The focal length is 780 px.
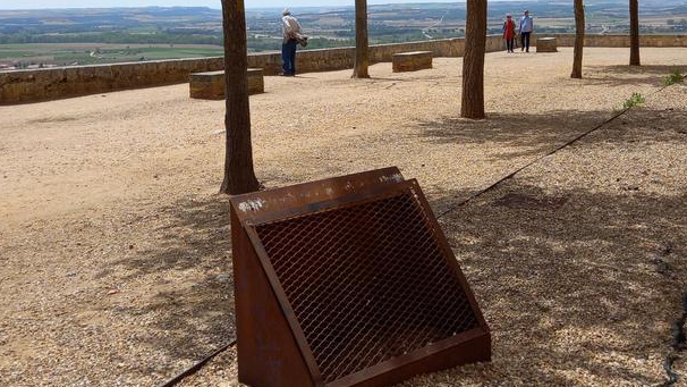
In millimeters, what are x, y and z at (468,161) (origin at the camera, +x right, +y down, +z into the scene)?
(1442, -366, 8951)

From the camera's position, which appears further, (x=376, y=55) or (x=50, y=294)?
(x=376, y=55)

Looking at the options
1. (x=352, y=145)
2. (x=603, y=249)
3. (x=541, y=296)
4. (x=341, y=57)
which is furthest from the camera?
(x=341, y=57)

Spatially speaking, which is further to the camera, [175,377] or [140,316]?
[140,316]

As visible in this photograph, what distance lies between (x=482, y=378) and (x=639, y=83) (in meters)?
14.8

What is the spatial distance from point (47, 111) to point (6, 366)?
1184 centimetres

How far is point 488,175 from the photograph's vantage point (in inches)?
318

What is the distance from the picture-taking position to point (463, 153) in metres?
9.47

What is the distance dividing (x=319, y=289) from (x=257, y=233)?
0.36 m

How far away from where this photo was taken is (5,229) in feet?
23.0

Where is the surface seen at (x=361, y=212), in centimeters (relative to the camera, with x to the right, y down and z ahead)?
(8, 9, 368)

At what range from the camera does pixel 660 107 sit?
12556mm

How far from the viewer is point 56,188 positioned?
8607 millimetres

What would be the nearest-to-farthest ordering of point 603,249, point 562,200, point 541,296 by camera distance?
point 541,296 < point 603,249 < point 562,200

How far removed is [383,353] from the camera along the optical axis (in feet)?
11.2

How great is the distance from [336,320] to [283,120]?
982 cm

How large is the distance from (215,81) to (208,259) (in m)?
10.9

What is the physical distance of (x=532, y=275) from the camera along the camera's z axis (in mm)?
4987

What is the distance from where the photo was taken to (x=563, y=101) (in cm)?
1399

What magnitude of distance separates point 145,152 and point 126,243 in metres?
4.47

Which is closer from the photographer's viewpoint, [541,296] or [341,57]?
[541,296]

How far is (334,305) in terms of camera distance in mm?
3408

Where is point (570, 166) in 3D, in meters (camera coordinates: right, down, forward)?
(2.42, -0.29, 8.22)
